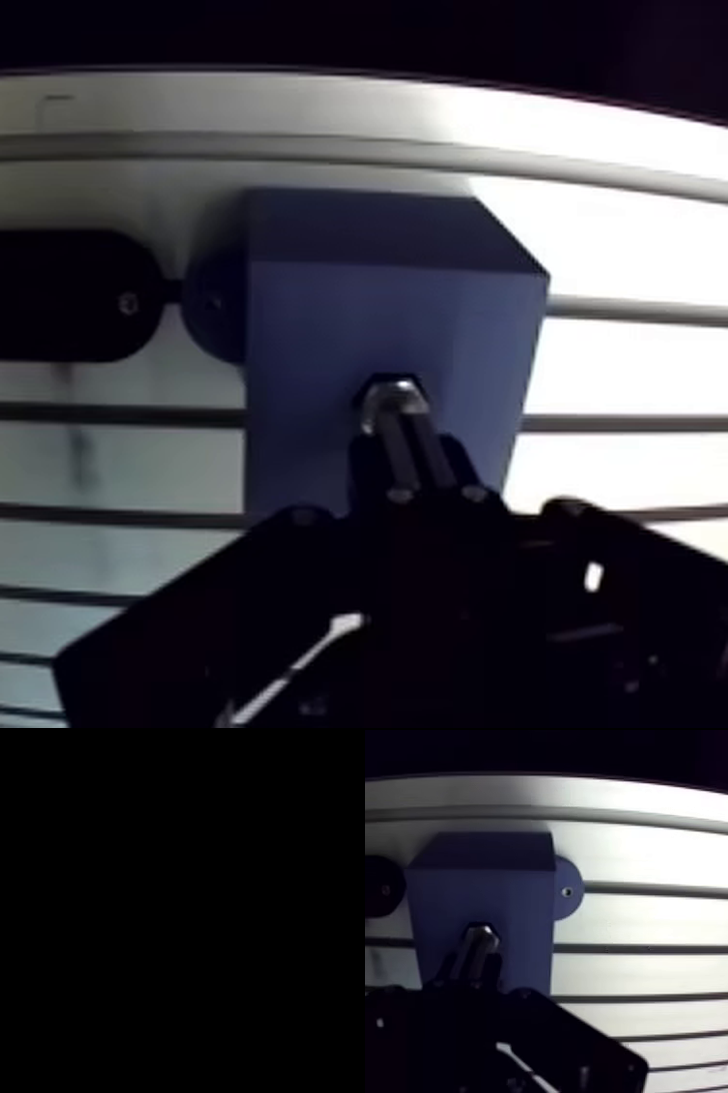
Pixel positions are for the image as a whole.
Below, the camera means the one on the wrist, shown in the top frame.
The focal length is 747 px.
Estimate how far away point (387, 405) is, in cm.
17.8
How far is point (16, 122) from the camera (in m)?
0.220
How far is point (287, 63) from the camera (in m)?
0.215
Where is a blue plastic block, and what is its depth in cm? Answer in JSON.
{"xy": [326, 310], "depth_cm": 17.7}
